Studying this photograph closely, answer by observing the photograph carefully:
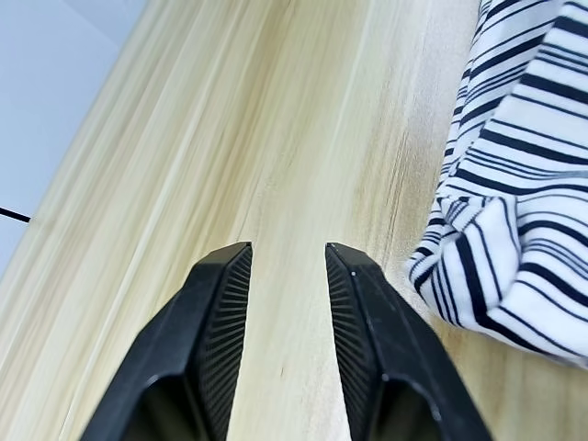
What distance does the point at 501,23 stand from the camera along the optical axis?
0.151 metres

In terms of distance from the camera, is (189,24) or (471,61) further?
(189,24)

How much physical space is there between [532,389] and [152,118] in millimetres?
498

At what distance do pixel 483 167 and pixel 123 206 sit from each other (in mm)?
396

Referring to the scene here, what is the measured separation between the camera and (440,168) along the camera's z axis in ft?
0.484

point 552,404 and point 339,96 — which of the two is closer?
point 552,404

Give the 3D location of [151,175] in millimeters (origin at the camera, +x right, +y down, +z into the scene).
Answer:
(-185, -76, 353)

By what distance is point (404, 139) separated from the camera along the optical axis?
16.7cm

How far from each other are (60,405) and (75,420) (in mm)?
45

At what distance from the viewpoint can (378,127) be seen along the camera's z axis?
0.182 metres

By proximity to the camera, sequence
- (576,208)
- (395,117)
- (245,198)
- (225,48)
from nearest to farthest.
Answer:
(576,208) → (395,117) → (245,198) → (225,48)

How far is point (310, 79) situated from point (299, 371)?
226mm

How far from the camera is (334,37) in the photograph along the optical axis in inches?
9.42

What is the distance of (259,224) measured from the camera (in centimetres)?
21.4

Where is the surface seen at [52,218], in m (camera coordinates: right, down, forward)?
(-0.474, -0.034, 0.538)

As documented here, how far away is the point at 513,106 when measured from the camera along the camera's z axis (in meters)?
0.121

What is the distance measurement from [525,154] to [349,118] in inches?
4.47

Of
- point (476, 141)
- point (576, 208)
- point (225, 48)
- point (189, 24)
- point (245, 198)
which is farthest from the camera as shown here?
point (189, 24)

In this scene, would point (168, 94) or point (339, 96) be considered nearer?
point (339, 96)

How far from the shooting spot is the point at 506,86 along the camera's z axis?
0.449ft

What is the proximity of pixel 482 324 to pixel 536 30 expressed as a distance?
0.149 meters

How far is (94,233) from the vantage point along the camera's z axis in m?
0.388

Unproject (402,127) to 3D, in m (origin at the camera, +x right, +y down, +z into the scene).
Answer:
(0.065, -0.067, 0.171)
